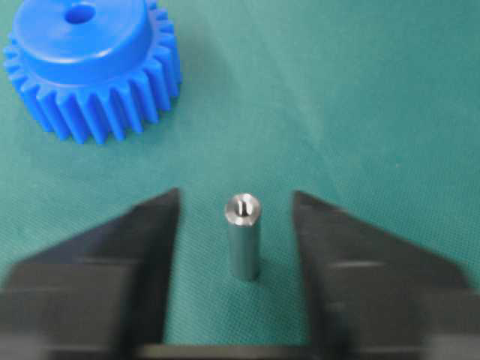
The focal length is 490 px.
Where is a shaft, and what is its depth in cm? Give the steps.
Position in the image: (241, 236)
Endpoints: (228, 237), (259, 237)
Apparent size = 259 - 228 = 31 px
Physical size ≈ 1.0 cm
Distance = focal length · physical size / apparent size = 490 · 1.0 / 31 = 15.8 cm
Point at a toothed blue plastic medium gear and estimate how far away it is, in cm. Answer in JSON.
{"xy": [94, 63], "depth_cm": 20.1}
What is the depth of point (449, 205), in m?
0.20
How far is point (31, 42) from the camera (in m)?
0.20
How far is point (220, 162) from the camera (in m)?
0.22
